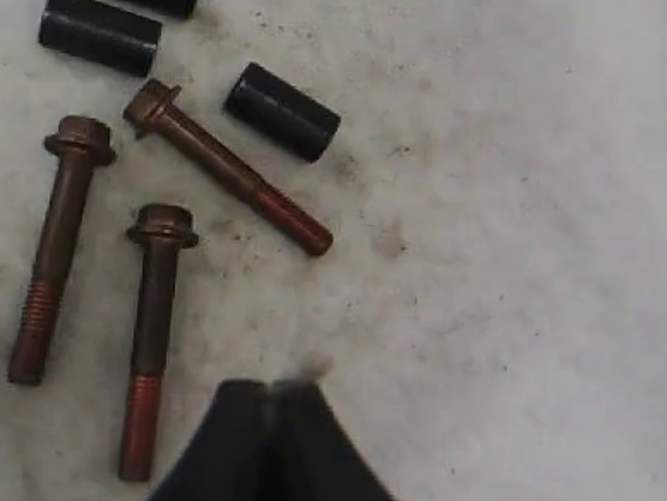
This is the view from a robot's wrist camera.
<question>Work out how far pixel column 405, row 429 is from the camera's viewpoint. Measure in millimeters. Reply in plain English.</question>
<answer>In camera coordinates, pixel column 405, row 429 has a depth of 260 millimeters.</answer>
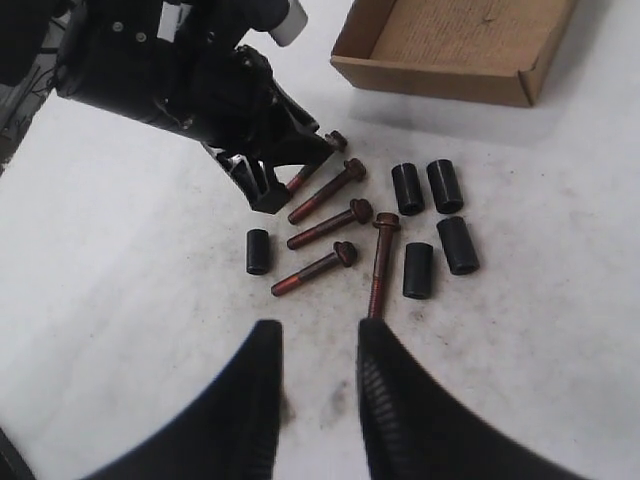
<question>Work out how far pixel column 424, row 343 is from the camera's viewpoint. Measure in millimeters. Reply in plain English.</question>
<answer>In camera coordinates, pixel column 424, row 343 has a depth of 306 millimeters.</answer>
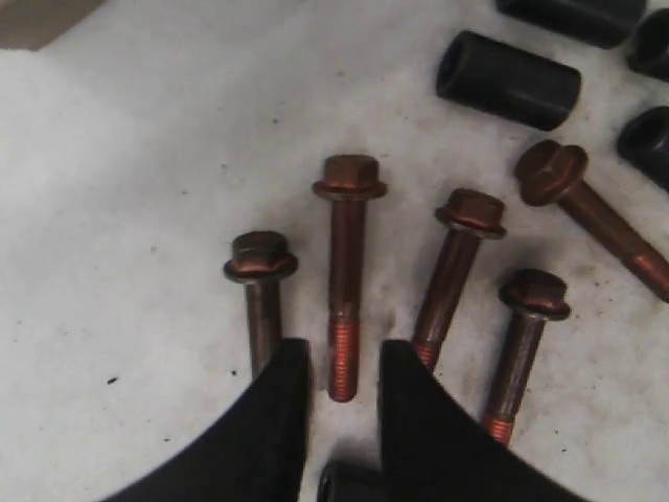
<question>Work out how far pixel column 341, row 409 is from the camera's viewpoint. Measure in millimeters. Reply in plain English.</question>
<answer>In camera coordinates, pixel column 341, row 409 has a depth of 170 millimeters.</answer>
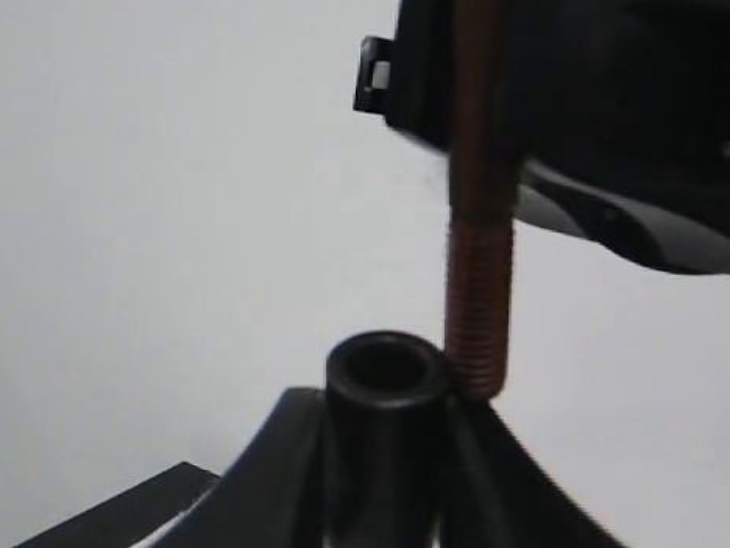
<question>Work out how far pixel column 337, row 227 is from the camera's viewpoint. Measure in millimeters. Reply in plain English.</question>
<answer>In camera coordinates, pixel column 337, row 227 has a depth of 717 millimeters.</answer>
